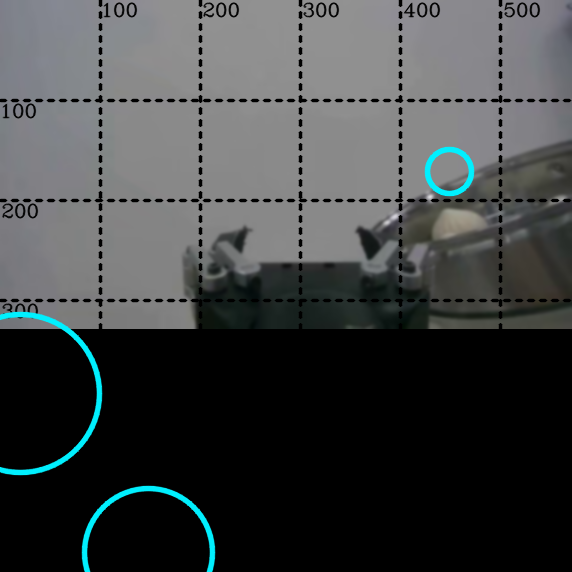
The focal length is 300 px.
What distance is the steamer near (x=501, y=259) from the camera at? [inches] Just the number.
9.4

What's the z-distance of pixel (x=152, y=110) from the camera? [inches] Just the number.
26.0

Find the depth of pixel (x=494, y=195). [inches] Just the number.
18.0

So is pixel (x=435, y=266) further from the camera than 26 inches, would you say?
nope

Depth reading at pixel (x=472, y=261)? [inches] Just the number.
9.8

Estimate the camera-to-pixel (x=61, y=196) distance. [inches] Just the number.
24.3

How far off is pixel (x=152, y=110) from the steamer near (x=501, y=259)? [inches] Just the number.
26.3

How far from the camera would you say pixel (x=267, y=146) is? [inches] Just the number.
26.8

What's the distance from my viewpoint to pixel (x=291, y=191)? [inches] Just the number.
26.5

